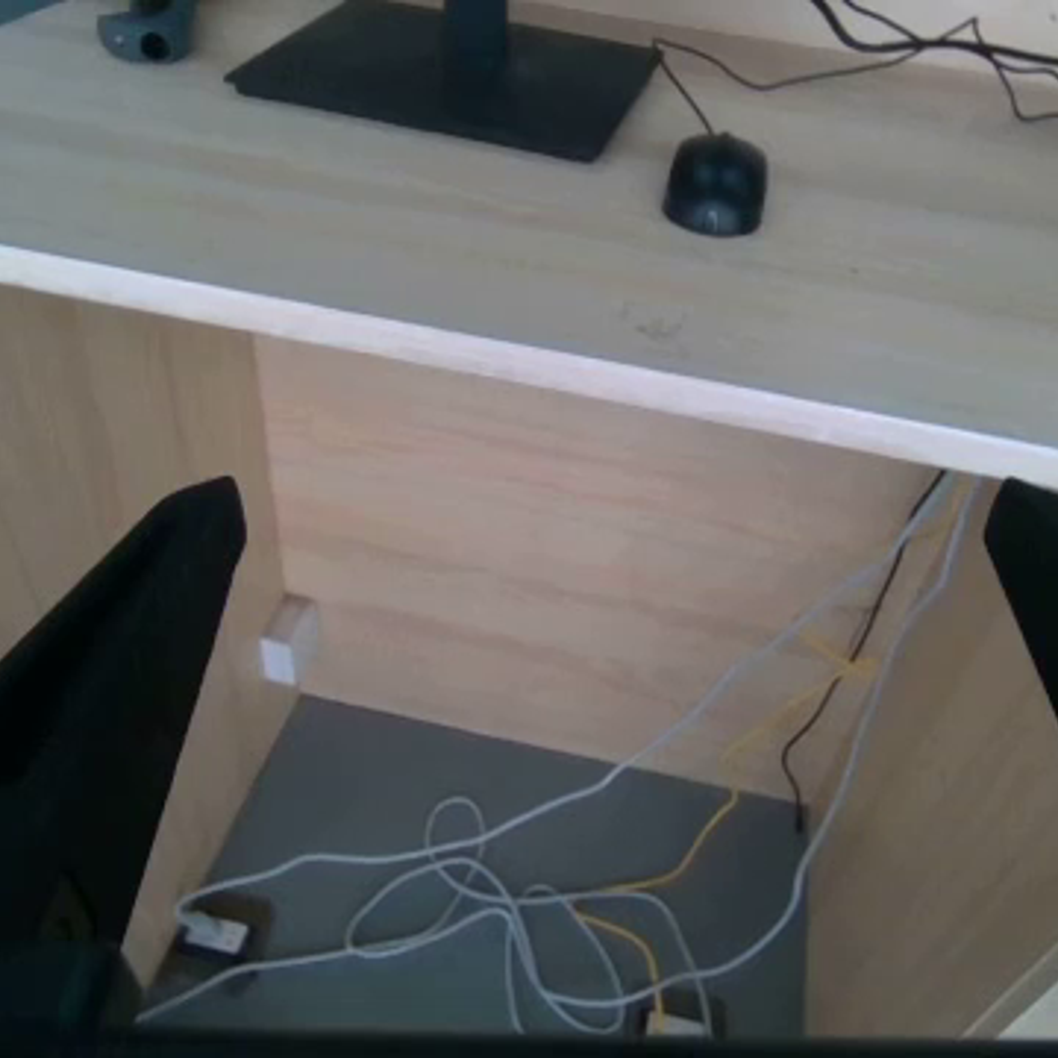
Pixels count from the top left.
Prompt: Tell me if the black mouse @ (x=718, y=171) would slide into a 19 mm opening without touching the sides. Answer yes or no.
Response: no

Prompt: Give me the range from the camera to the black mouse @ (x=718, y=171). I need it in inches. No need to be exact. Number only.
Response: 18

